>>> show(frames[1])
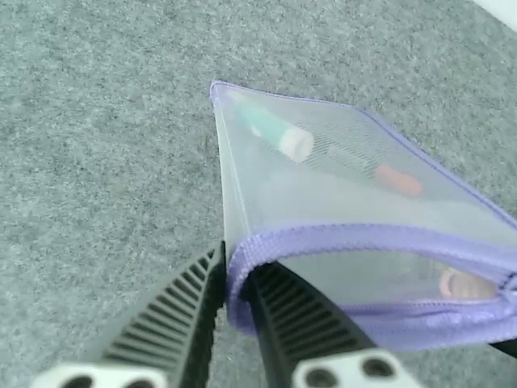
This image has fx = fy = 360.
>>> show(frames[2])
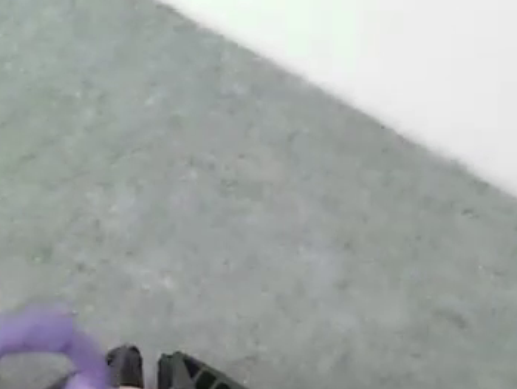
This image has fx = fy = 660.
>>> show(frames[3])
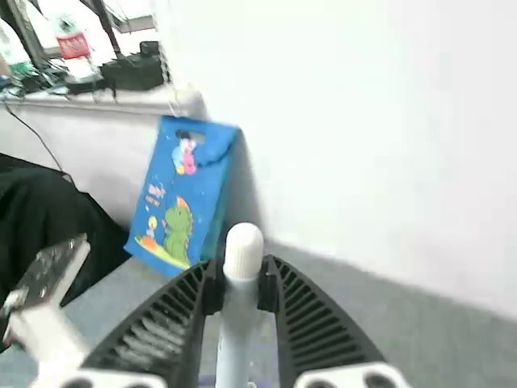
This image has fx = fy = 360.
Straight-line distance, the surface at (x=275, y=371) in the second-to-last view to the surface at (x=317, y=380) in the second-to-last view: 2 cm.
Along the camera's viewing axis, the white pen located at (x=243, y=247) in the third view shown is 12 cm out.
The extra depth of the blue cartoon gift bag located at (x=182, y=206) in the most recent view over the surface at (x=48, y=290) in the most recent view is 44 cm.
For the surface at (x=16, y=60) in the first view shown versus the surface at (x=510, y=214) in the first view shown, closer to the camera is the surface at (x=16, y=60) in the first view shown.
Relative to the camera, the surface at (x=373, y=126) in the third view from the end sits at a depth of 31 cm.
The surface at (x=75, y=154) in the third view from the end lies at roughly 26 cm from the camera.
